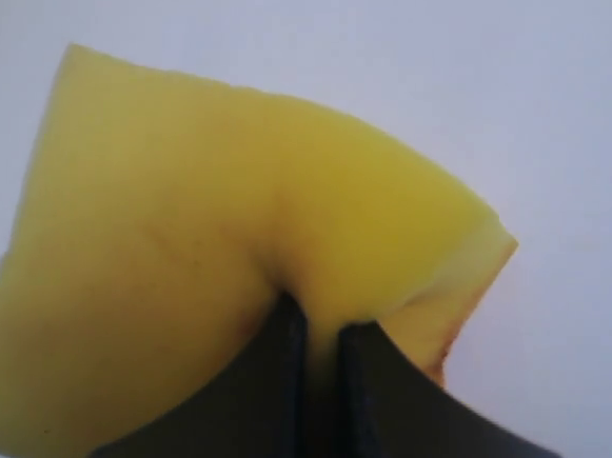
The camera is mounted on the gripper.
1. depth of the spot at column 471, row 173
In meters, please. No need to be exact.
Maybe 0.15 m.
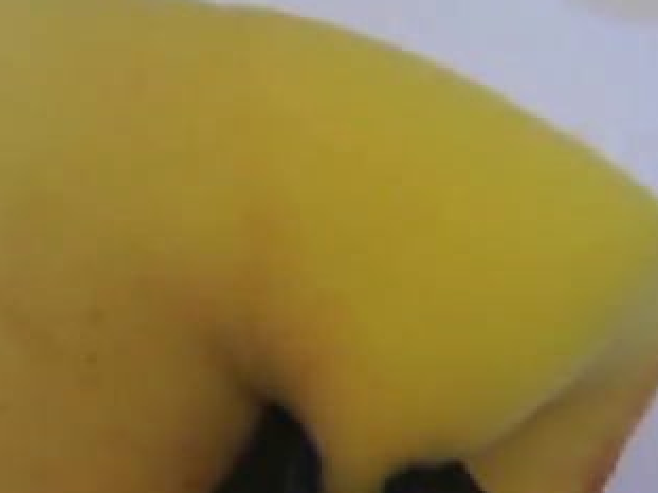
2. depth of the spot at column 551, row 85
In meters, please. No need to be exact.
Maybe 0.17 m.
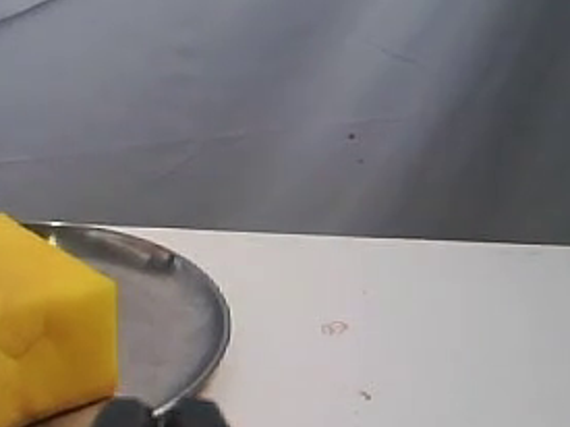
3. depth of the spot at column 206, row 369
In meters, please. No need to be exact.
Maybe 0.52 m.
